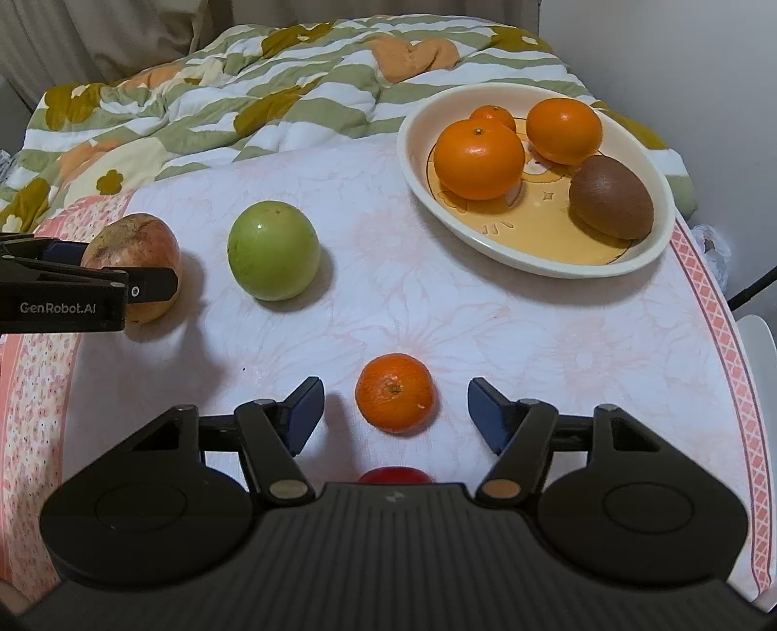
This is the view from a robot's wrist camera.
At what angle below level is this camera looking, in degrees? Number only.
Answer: 63
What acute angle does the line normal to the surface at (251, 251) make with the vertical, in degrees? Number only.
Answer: 41
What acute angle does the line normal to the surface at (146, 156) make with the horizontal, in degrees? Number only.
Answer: 58
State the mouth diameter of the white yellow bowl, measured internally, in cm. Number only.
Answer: 18.9
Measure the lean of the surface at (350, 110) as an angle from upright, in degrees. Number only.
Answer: 52
